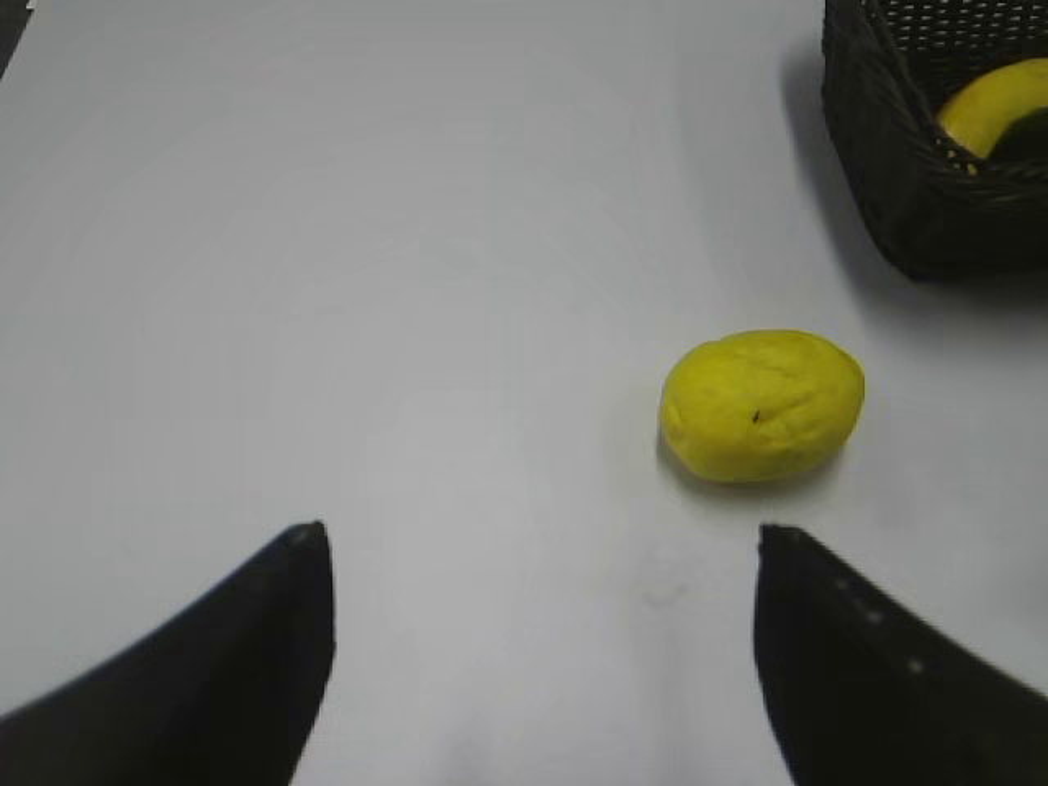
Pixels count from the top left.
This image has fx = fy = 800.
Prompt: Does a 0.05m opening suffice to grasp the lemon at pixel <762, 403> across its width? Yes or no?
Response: No.

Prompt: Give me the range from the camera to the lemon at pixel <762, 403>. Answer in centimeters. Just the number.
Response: 31.3

